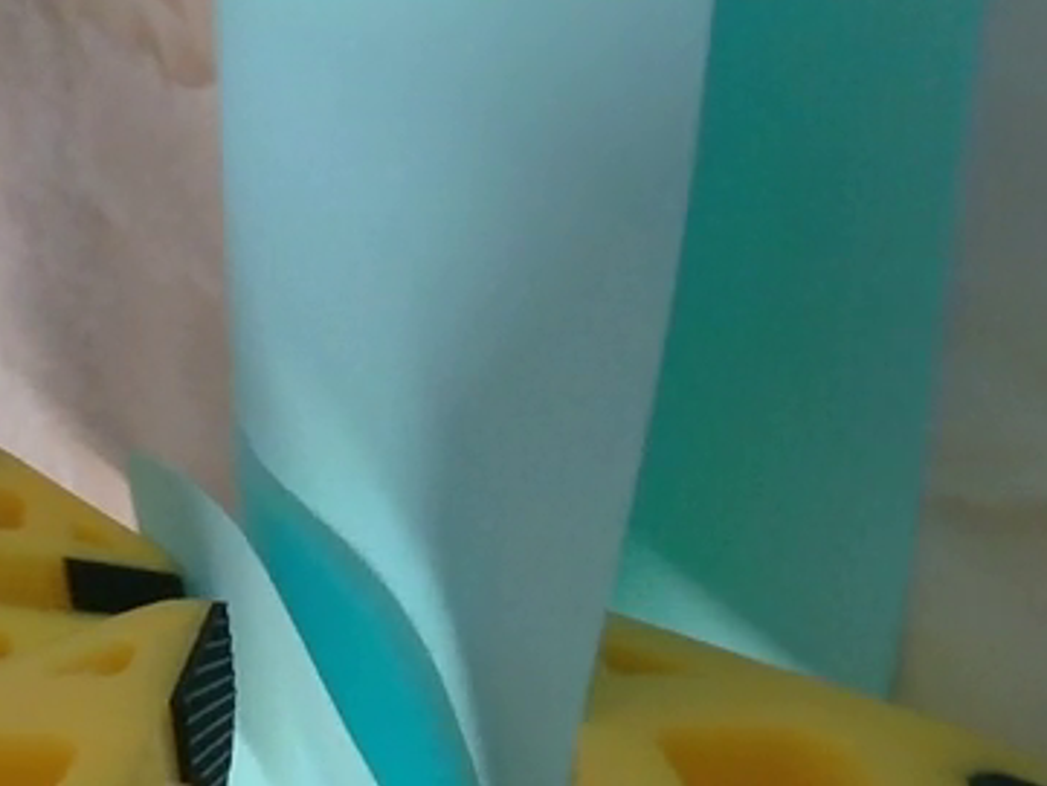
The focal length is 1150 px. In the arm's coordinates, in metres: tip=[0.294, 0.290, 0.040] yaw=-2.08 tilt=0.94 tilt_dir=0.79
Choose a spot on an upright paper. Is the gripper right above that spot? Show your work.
Upright paper: at (477, 94)
Spot straight below the gripper: (610, 545)
Gap right in the picture ≈ -0.017 m
Gap up in the picture ≈ 0.042 m
Picture right, in the arm's axes = (cos(yaw), sin(yaw)) = (cos(-2.08), sin(-2.08)) = (-0.487, -0.873)
Picture up, in the arm's axes = (-sin(yaw), cos(yaw)) = (0.873, -0.487)
Move = gap right * picture right + gap up * picture up = -0.017 * (-0.487, -0.873) + 0.042 * (0.873, -0.487) = (0.045, -0.006) m
Goal = tip + move = (0.294, 0.290) + (0.045, -0.006) = (0.339, 0.284) m
Length of the move = sqrt(0.045^2 + (-0.006)^2) = 0.045 m
Lined up (within 0.02 m)? 0.045 >= 0.02, so no
